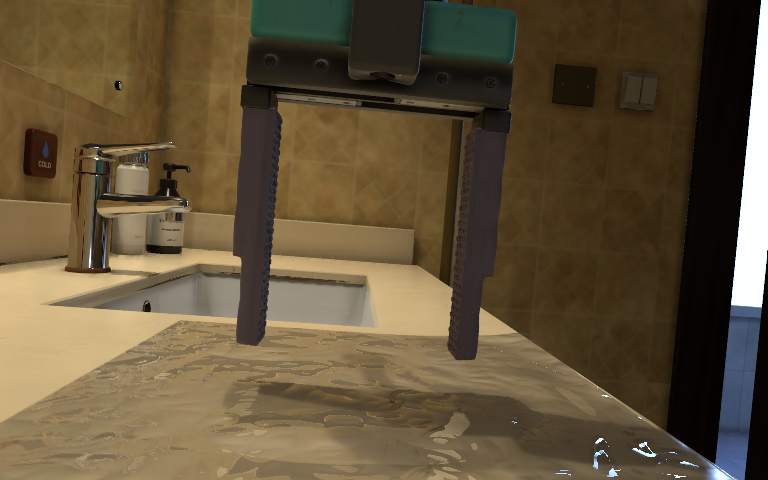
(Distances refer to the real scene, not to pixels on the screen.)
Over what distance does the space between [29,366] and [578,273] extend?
3.925 feet

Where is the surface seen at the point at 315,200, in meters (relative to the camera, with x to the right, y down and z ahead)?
(-0.159, -0.092, 1.243)

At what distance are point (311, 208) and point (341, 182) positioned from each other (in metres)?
0.09

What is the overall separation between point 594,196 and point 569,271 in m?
0.19

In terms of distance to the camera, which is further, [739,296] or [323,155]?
[739,296]

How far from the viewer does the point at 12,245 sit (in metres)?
0.69

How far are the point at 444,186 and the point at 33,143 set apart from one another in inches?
32.09

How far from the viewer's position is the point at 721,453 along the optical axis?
7.625 ft

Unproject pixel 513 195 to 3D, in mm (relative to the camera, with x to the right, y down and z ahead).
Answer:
(307, -105, 1269)

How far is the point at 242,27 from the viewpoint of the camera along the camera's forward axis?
48.03 inches

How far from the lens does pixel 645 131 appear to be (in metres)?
1.28

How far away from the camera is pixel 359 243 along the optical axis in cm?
123.5

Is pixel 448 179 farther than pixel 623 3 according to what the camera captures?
No

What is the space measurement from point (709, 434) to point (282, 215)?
115.4 cm

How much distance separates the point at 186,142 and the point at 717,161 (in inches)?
49.10

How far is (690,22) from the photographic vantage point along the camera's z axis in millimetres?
1280

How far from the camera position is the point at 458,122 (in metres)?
1.11

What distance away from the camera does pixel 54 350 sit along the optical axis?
1.033ft

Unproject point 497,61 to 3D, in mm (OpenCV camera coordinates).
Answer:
(56, -87, 263)

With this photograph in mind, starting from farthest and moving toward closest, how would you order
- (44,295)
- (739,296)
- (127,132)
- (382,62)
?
(739,296) > (127,132) > (44,295) > (382,62)

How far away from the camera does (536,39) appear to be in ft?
4.13

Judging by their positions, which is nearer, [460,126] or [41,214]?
[41,214]

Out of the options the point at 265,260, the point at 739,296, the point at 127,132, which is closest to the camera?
the point at 265,260
